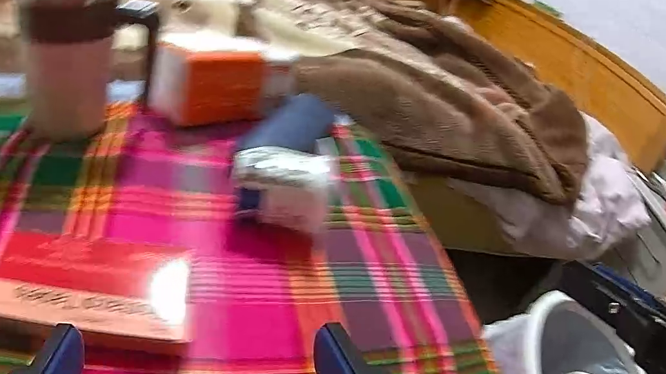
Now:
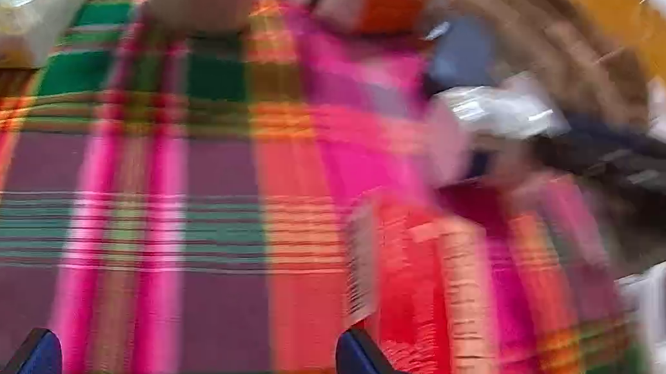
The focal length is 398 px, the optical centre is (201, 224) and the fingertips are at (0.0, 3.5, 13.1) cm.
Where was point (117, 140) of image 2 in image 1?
out of view
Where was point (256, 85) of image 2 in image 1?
[87, 174]
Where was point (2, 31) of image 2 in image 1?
out of view
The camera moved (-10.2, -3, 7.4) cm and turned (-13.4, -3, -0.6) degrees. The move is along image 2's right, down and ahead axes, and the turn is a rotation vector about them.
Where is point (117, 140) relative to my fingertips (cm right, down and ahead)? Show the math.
In image 1: out of view, so can't triangulate
Estimated depth ~ 17.1 cm
Right of the camera = (x - centre x) * depth / focal length = (117 - 201) * 17.1 / 398 = -3.6 cm
Down from the camera = (y - centre y) * depth / focal length = (140 - 224) * 17.1 / 398 = -3.6 cm
Offset = (right, down, depth) - fingertips = (-3.6, -3.6, 17.1) - (0.0, 3.5, 13.1) = (-3.6, -7.1, 4.0) cm
If I closed now, would that point be between the fingertips? no
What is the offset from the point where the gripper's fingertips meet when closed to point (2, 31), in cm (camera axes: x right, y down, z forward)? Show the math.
In image 1: out of view, so can't triangulate
Estimated depth ~ 16.0 cm
Right of the camera ~ -9.7 cm
Down from the camera ~ -9.5 cm
Offset = (right, down, depth) - fingertips = (-9.7, -9.5, 16.0) - (0.0, 3.5, 13.1) = (-9.7, -13.0, 2.9) cm
If I closed now, would that point be between the fingertips? no
